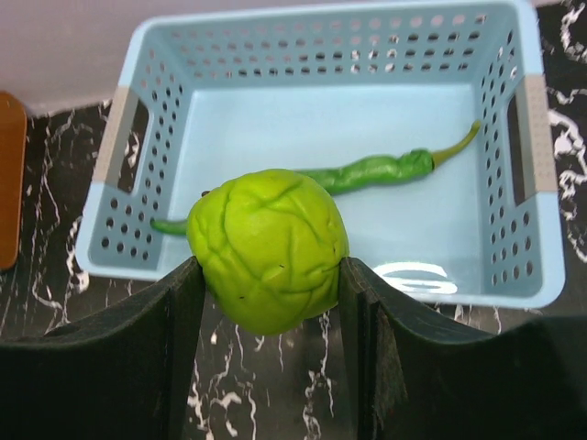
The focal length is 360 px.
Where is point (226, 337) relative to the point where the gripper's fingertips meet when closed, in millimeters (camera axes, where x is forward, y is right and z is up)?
(142, -47, -76)

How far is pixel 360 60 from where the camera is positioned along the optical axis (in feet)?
1.00

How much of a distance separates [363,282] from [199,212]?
0.221 ft

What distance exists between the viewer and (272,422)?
26.7 cm

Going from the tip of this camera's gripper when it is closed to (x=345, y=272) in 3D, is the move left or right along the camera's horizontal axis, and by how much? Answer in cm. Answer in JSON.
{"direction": "right", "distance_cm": 2.6}

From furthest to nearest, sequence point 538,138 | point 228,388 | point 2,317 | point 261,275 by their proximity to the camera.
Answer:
point 2,317
point 228,388
point 538,138
point 261,275

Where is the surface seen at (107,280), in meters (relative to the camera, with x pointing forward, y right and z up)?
(0.322, -0.168, -0.052)

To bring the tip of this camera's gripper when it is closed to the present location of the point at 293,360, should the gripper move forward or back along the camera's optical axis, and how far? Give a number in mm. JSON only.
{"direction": "forward", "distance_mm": 128}

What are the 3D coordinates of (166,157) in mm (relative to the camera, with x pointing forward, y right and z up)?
(323, -115, 59)

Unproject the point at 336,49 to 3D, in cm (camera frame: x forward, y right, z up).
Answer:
(29.6, 3.5, 14.4)

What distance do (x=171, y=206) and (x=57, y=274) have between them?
0.13 metres

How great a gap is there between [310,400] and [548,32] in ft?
1.24

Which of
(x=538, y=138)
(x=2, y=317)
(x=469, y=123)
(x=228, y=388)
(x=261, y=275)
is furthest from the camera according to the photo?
(x=2, y=317)

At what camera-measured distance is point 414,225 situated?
29.0 centimetres

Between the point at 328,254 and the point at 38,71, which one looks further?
the point at 38,71

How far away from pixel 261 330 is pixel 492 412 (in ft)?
0.33

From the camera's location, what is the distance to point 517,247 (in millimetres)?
226

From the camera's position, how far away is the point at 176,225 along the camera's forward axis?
0.30m

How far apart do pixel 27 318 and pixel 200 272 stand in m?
0.29

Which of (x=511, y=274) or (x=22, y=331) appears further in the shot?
(x=22, y=331)

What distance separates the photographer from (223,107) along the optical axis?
1.149 ft

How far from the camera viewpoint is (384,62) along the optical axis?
304mm

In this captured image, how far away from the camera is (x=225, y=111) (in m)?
0.35

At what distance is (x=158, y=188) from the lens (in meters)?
0.32

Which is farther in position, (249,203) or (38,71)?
(38,71)

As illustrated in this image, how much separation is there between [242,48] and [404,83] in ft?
0.48

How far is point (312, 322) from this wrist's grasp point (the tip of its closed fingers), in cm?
14.9
